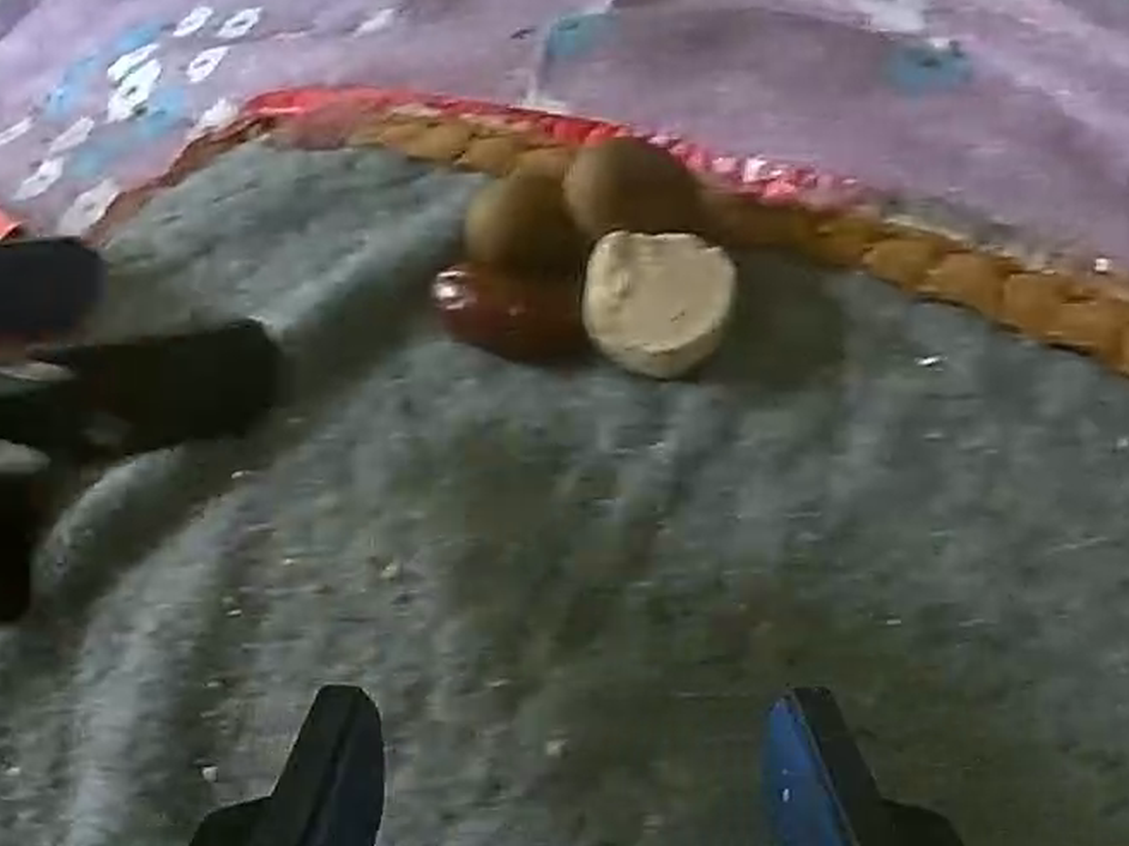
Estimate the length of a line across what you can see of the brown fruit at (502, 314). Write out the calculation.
Real span ≈ 3.0 cm
Edge pixels: (435, 305), (583, 325)
Span in the image = √((583 − 435)² + (325 − 305)²) = 149 px
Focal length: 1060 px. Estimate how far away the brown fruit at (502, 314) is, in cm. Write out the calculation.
Distance from the camera = focal length × real span / span in the image = 1060 × 3.0 / 149 = 21.3 cm
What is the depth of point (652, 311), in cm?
19.1
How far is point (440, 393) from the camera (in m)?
0.21
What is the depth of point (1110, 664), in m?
0.14
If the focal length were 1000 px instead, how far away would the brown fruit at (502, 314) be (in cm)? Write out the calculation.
Distance from the camera = focal length × real span / span in the image = 1000 × 3.0 / 149 = 20.1 cm
